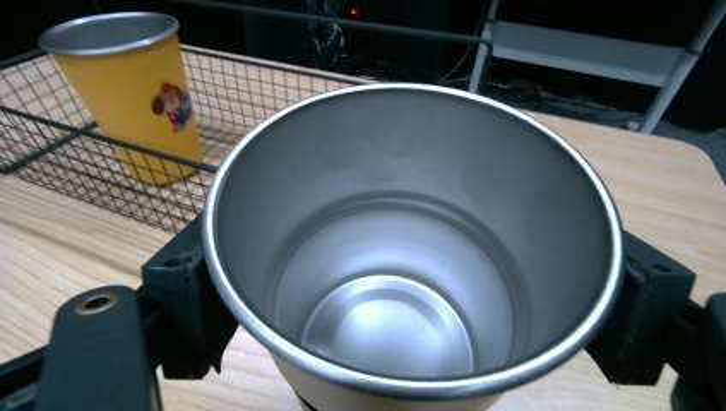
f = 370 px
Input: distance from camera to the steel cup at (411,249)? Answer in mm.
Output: 126 millimeters
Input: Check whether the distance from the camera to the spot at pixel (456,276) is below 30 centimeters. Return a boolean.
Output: true
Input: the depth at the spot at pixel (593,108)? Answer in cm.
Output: 179.7 centimeters
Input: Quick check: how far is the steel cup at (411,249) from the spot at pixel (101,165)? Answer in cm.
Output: 32.1 centimeters
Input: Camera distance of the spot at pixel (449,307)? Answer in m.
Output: 0.123 meters
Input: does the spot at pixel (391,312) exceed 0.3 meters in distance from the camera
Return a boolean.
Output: false
